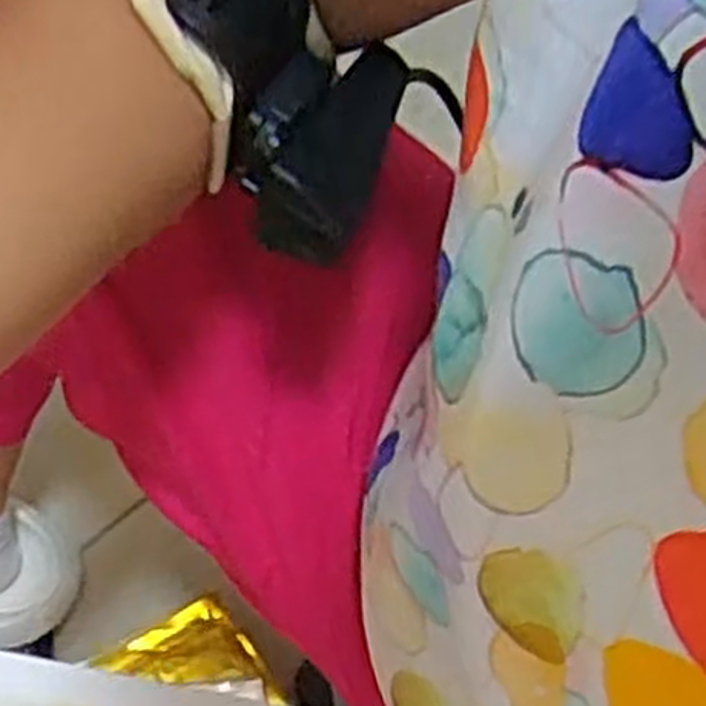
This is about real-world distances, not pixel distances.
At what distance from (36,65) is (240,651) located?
0.493 metres

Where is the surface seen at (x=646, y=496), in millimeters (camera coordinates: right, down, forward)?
(68, 34, 270)

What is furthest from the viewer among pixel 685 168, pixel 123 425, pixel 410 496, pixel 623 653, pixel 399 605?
pixel 123 425

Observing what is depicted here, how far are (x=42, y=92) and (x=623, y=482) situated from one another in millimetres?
174

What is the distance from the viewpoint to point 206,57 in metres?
0.332

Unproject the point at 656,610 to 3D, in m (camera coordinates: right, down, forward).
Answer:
(0.071, 0.061, 0.269)

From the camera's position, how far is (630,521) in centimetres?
27.3

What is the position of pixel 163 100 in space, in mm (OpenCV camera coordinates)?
(-54, -70, 327)

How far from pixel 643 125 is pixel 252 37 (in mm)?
130

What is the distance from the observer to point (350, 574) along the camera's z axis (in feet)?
1.553

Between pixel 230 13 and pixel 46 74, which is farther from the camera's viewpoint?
pixel 230 13

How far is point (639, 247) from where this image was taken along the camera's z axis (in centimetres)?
25.4

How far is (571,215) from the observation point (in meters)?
0.261

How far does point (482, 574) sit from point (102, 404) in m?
0.252

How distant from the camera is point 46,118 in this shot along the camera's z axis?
0.295 metres

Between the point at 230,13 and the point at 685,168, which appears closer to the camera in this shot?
the point at 685,168

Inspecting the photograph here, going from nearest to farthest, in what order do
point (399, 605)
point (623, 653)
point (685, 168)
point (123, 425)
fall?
point (685, 168) → point (623, 653) → point (399, 605) → point (123, 425)

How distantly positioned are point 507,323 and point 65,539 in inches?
22.62

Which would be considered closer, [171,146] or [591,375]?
[591,375]

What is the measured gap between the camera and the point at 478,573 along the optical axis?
0.968 feet

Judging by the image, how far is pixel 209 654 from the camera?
703 mm

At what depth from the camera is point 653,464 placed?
267mm

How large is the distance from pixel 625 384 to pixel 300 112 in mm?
144
